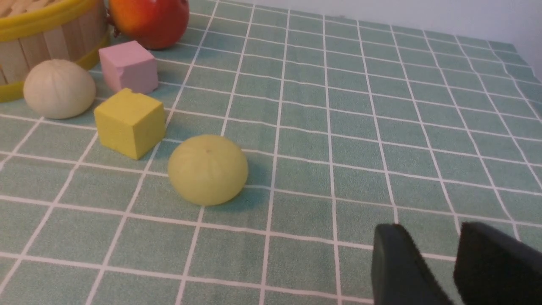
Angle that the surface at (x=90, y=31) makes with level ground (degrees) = 88
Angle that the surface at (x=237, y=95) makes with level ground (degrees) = 0
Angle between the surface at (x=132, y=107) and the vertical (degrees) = 89
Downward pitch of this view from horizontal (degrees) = 42
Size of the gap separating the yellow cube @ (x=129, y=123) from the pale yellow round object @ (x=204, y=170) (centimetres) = 4
